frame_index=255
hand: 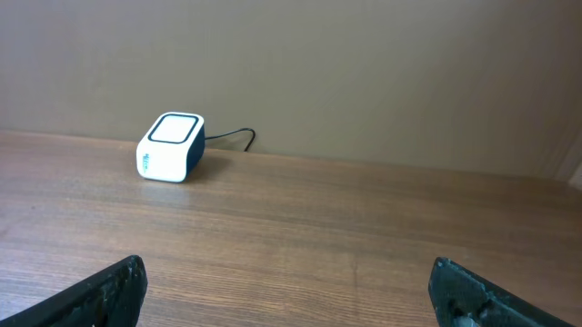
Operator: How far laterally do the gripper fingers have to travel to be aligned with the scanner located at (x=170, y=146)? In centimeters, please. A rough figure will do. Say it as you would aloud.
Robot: Twenty centimetres to the left.
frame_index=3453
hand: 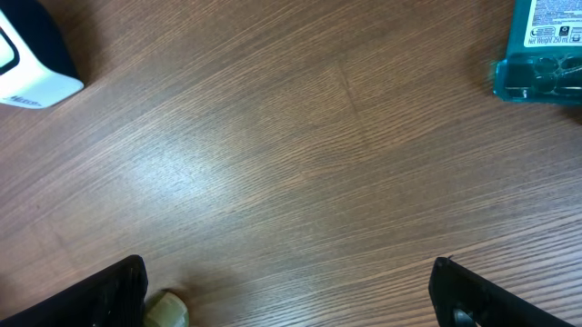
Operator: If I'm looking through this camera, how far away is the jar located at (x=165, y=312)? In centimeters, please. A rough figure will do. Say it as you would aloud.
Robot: Thirty-five centimetres.
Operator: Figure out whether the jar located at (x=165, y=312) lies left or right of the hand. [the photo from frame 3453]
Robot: Left.
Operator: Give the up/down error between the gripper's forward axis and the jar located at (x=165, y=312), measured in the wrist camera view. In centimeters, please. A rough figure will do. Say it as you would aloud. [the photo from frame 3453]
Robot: Twenty-three centimetres down.
